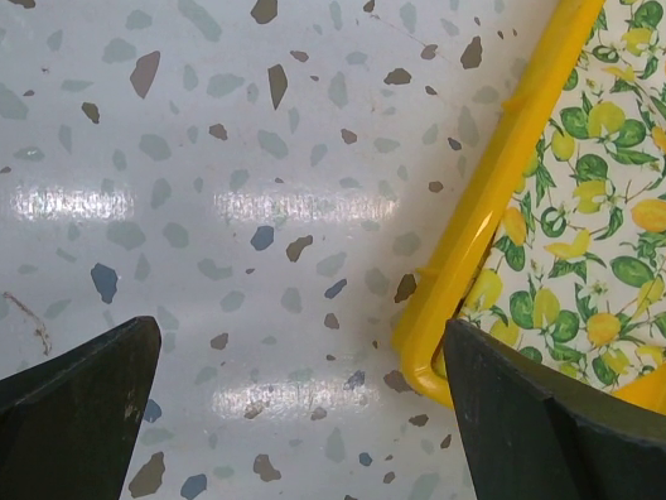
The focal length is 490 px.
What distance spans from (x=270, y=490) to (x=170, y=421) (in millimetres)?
72

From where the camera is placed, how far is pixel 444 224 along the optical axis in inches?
12.62

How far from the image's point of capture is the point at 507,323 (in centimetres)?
28.7

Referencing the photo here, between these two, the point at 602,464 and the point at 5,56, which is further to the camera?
the point at 5,56

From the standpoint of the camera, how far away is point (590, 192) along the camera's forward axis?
31.0cm

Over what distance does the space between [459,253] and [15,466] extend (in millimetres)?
215

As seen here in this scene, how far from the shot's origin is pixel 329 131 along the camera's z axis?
0.299m

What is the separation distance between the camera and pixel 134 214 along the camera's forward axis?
0.266m

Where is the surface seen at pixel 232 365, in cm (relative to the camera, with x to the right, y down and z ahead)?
(-5.7, 6.6, 28.1)

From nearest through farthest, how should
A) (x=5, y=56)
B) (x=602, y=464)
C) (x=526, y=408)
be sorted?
(x=602, y=464) → (x=526, y=408) → (x=5, y=56)

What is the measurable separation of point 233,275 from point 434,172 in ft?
0.471

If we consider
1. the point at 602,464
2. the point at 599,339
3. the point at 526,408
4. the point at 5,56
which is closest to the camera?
the point at 602,464

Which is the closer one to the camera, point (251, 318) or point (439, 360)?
point (439, 360)

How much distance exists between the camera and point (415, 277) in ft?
1.031

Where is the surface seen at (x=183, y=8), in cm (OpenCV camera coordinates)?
(-8.5, -13.7, 27.5)

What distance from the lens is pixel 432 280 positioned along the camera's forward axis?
291mm

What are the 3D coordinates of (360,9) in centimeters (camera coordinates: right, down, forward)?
(1.7, -15.0, 30.5)

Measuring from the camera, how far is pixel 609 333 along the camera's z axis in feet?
0.983

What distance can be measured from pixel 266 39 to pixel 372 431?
0.245m

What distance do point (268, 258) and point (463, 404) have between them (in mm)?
179

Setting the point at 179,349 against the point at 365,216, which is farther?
the point at 365,216

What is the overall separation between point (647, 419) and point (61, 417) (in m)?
0.101

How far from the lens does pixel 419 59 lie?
31.7 centimetres
